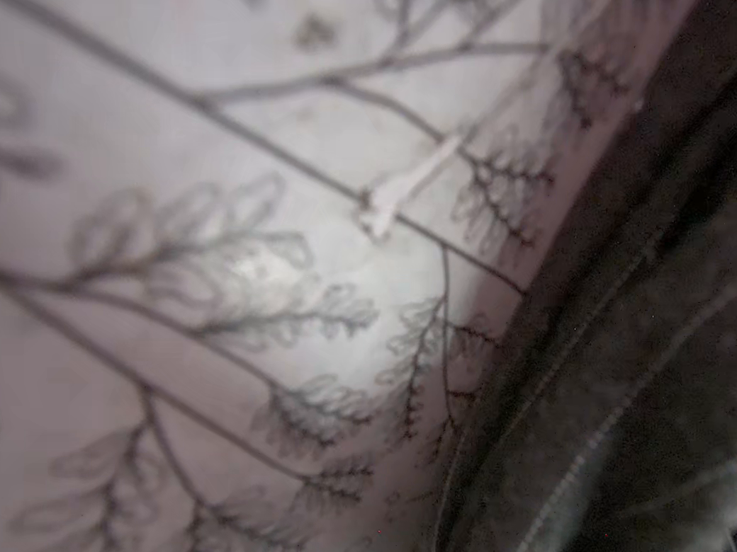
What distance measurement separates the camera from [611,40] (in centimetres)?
4.7

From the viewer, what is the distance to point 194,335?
40 mm

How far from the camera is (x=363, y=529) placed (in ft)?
0.251

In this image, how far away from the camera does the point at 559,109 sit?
48 mm

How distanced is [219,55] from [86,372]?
0.86 inches

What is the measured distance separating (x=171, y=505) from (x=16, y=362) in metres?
0.021

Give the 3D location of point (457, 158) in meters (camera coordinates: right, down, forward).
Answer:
(0.008, -0.010, 0.044)

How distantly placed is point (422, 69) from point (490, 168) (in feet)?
0.043

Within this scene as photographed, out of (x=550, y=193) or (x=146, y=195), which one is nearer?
(x=146, y=195)

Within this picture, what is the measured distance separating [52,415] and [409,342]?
0.032 m

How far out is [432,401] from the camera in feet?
0.218

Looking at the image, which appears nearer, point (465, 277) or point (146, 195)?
point (146, 195)

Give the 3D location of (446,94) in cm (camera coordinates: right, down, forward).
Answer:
(0.7, -1.4, 4.0)

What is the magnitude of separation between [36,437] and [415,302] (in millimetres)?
33

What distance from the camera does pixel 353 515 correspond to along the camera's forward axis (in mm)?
72

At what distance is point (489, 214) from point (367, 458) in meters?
0.035

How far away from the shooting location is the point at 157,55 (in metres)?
0.030

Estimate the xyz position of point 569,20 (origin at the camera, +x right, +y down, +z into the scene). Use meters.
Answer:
(0.018, -0.021, 0.043)

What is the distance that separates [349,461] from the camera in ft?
0.205

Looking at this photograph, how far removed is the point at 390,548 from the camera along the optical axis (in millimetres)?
88
